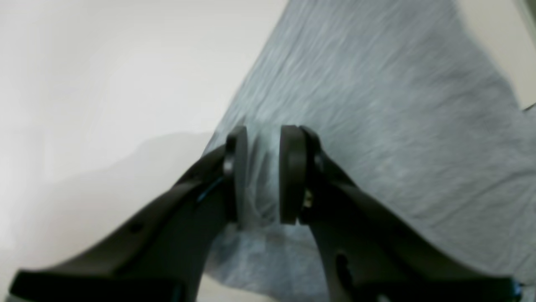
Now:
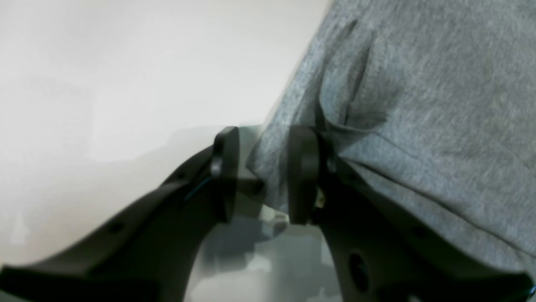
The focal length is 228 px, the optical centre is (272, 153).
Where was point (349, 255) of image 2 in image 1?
on the gripper
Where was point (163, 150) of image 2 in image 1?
[77, 226]
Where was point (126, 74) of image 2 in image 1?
[48, 163]
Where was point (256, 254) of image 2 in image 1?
out of view
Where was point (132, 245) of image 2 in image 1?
on the gripper
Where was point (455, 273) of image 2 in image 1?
on the gripper
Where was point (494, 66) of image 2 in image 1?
[375, 138]
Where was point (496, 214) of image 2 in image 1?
hidden
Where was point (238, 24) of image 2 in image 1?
[151, 119]
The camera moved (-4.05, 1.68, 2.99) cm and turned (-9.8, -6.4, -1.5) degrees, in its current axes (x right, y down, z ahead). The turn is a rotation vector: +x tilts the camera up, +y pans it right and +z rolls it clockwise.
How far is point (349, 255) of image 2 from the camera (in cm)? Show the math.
In image 1: it moves with the camera, so can't triangulate
Depth ≈ 7.8 cm
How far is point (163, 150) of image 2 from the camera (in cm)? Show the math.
In image 1: (77, 226)
Lens distortion: small
With the camera's turn undone = (77, 226) rotated by (9.8, 6.4, 1.5) degrees = (122, 177)
Disparity in x = 122 − 163 = -41 px
Pixels from centre = 122 − 272 = -150 px
Depth = (focal length × move right − pixels from centre × move ahead) ÷ disparity = (228 × (-4.05) − (-150) × 2.99) ÷ (-41) = (-923.4 − (-448.5)) ÷ (-41) = -474.9 ÷ (-41) = 11.6 cm
